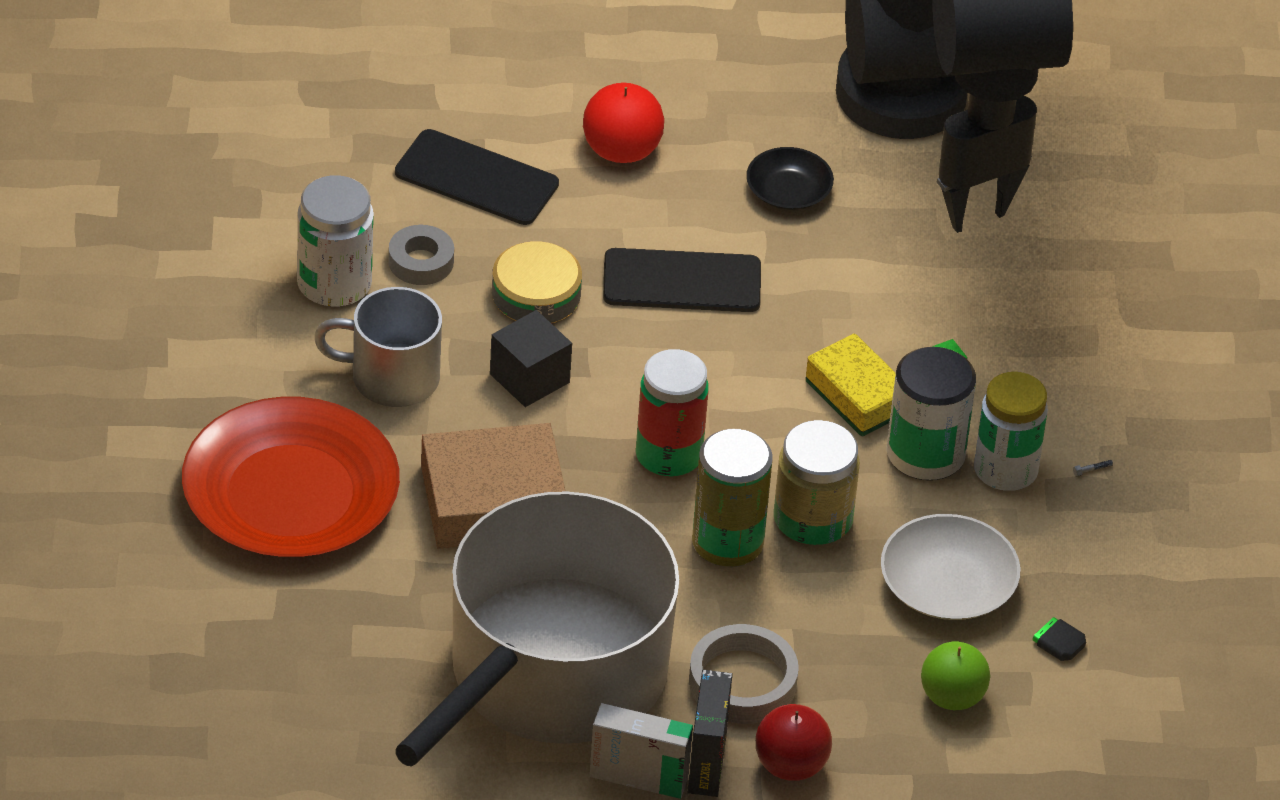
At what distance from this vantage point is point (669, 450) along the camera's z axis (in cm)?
509.9

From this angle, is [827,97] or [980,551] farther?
[827,97]

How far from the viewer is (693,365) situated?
5072 mm

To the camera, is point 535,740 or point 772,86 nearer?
point 535,740

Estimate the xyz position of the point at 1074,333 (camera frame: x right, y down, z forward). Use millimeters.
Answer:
(414, -63, 5286)

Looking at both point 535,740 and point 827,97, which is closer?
point 535,740

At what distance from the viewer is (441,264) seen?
17.322 ft

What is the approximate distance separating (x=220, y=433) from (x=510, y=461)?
273 millimetres

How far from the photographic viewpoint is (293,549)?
502.3 centimetres

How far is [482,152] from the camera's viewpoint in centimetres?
540.3

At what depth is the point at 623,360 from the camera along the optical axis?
5.231m

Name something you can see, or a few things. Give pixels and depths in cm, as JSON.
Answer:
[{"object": "box", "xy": [641, 750], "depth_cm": 483.5}]

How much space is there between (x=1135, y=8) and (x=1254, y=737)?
958mm

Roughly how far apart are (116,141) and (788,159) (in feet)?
2.149

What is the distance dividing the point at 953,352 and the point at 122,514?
777mm

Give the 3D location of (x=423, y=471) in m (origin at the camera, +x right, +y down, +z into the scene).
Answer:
(-0.199, 0.066, 5.108)

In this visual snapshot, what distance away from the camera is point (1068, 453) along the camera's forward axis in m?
5.178

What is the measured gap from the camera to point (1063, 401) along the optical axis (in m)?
5.224
